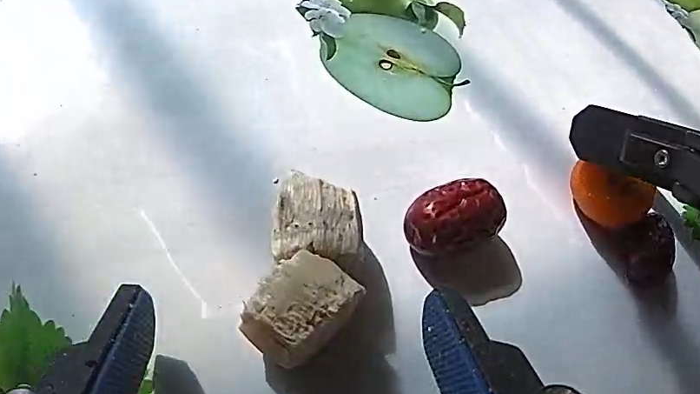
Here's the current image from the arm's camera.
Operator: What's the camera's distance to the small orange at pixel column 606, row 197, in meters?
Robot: about 0.158 meters
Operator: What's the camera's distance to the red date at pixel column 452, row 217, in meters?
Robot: about 0.145 meters
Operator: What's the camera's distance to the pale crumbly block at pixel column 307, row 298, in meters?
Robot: about 0.116 meters
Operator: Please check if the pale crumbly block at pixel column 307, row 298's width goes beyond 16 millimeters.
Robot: yes
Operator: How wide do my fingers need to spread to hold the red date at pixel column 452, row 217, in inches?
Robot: about 0.8 inches
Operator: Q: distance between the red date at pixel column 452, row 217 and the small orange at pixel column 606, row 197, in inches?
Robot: about 2.5 inches
